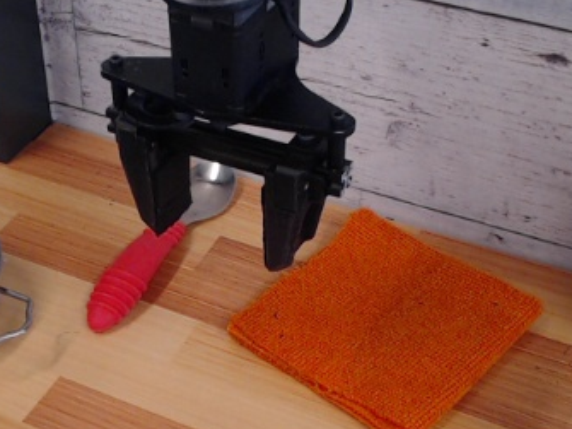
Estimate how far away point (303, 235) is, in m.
0.411
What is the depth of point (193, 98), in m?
0.373
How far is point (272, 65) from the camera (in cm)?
37.6
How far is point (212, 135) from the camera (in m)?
0.392
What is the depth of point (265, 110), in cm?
36.9
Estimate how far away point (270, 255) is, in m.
0.400
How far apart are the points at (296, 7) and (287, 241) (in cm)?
8.5
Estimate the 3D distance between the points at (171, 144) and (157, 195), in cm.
2.4
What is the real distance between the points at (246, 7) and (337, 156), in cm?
6.2
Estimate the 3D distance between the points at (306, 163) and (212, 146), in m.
0.042
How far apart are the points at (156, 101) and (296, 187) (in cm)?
7.0
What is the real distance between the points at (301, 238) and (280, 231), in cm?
2.6
